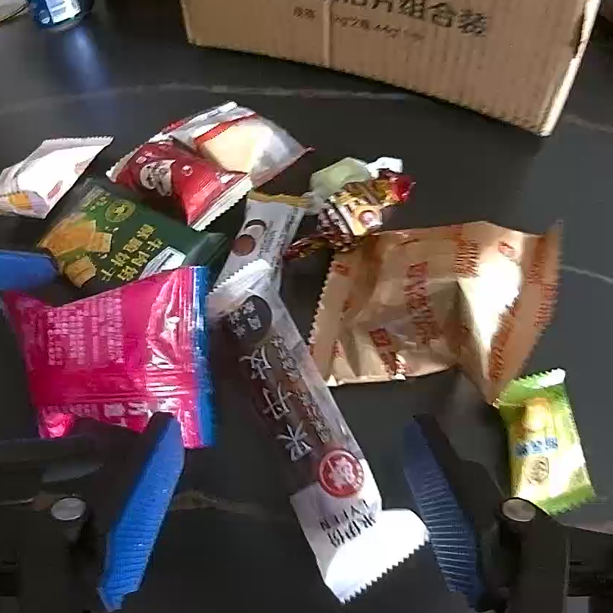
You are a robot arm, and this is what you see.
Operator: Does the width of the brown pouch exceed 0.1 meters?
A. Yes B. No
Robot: B.
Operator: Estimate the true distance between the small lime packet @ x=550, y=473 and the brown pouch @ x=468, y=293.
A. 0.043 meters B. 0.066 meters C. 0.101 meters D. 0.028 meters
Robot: B.
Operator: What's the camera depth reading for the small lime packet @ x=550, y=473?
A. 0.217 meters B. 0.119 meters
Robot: B.
